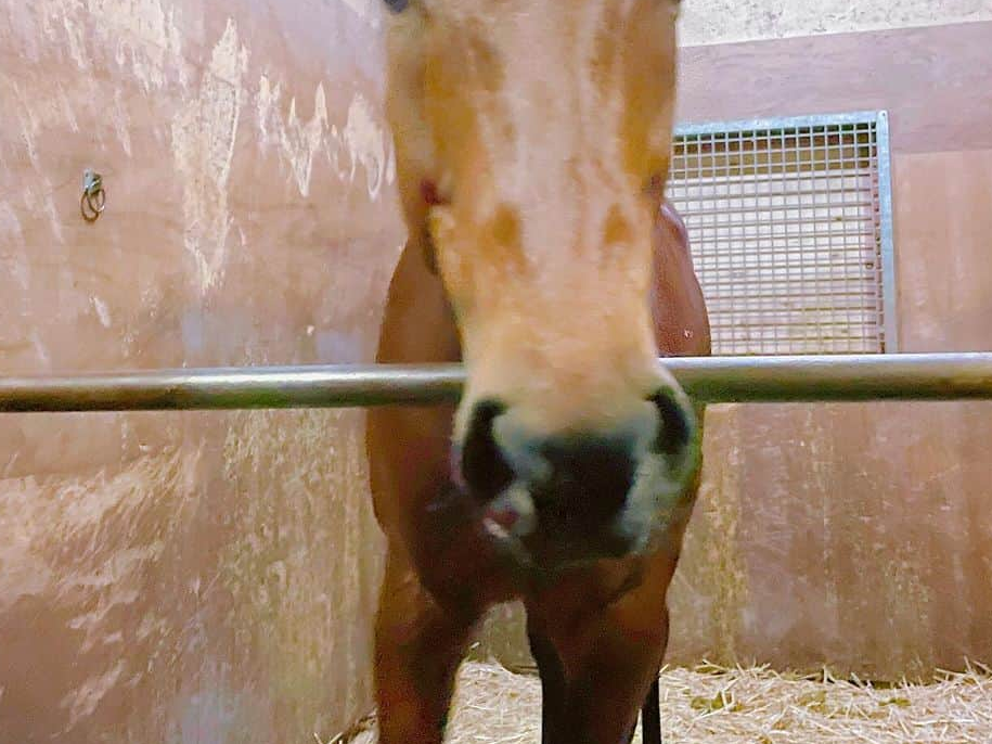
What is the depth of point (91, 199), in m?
1.608
